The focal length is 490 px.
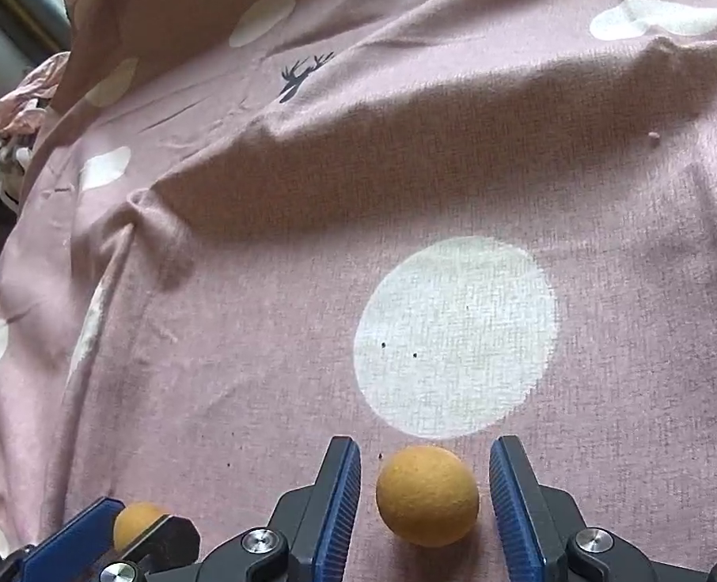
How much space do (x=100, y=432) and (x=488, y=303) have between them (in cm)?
16.7

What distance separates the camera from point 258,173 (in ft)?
0.684

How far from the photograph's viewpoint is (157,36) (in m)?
0.437

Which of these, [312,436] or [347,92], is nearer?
[312,436]

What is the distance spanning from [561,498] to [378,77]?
184mm

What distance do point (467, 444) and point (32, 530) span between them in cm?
18.9

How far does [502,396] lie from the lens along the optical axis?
0.134 metres

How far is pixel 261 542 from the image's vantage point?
0.077 metres

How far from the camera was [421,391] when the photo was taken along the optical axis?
0.482ft

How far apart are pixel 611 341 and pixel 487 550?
68 mm

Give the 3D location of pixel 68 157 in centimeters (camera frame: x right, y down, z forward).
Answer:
(-30.1, -13.9, 42.5)

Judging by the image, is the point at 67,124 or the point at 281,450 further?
the point at 67,124

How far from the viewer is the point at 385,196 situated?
0.187m

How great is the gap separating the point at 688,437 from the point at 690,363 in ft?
0.065

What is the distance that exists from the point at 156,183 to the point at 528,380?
0.669 feet

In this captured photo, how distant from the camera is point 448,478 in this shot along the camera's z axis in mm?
109

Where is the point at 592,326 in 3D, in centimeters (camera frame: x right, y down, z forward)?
(6.7, 1.0, 12.9)

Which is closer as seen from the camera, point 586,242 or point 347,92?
point 586,242

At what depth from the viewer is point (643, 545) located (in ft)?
0.301

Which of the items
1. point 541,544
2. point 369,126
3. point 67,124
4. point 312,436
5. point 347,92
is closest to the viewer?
point 541,544

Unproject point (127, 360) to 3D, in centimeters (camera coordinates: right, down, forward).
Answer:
(-10.5, 2.9, 20.1)

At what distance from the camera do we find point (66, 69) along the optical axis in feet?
1.506

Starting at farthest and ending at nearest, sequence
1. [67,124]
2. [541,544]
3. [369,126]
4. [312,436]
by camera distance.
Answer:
[67,124], [369,126], [312,436], [541,544]
